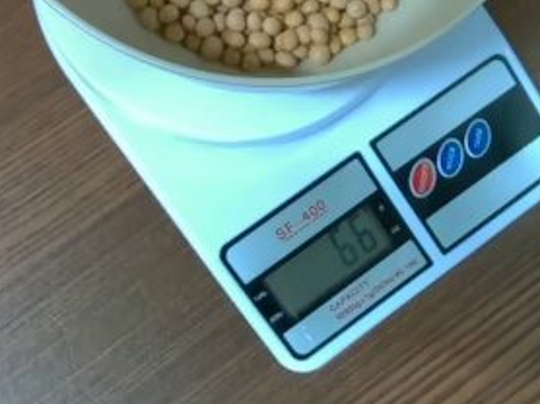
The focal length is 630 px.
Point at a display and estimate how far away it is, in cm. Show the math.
Position in the image: (354, 241)
Endpoints: (276, 299), (380, 225)
Span in the image = √((380 - 276)² + (299 - 225)²) = 128 px
True span ≈ 5.1 cm
Distance from the camera = focal length · true span / span in the image = 630 · 5.1 / 128 = 25.1 cm
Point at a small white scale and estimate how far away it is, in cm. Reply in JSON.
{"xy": [389, 166], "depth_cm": 25.2}
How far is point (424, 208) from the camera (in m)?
0.26
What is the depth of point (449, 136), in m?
0.26
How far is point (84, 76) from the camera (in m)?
0.22
